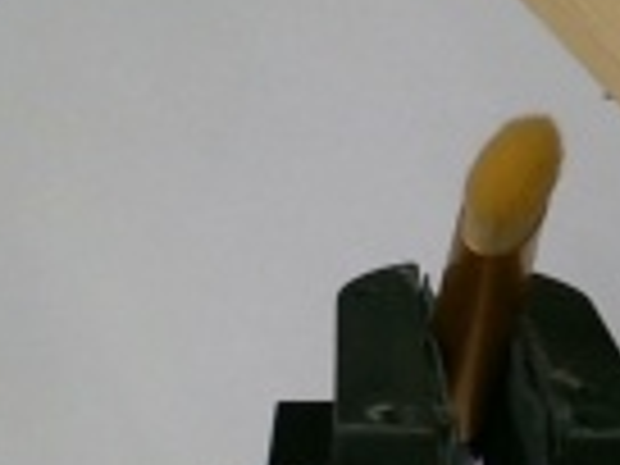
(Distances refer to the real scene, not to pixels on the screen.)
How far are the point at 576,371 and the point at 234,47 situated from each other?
0.356 m

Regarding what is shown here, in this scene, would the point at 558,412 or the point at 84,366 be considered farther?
the point at 84,366

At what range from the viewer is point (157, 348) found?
0.348 meters

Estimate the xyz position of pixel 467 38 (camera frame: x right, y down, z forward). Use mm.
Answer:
(65, -80, 410)

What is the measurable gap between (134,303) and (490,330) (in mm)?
282

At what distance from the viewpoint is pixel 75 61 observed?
430 millimetres

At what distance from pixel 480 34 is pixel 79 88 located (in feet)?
0.552

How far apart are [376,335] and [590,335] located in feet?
0.064

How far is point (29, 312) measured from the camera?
363mm

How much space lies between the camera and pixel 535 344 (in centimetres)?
8.7

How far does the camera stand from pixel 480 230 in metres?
0.082

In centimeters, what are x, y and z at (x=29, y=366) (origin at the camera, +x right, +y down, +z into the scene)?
(-9.8, 4.7, 35.0)

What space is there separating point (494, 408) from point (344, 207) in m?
0.278

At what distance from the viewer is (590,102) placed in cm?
38.5

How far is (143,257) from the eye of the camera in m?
0.370

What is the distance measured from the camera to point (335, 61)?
411 millimetres

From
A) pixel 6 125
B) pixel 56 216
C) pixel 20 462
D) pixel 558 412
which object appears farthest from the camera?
pixel 6 125

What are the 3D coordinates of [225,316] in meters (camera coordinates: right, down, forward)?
(-0.029, 0.030, 0.351)

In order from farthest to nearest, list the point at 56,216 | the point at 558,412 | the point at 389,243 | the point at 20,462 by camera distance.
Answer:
the point at 56,216 > the point at 389,243 > the point at 20,462 > the point at 558,412

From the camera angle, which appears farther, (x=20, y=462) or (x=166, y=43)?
(x=166, y=43)

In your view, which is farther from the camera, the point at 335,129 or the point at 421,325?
the point at 335,129

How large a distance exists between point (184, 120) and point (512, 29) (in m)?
0.140

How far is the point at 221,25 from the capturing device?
1.415 ft
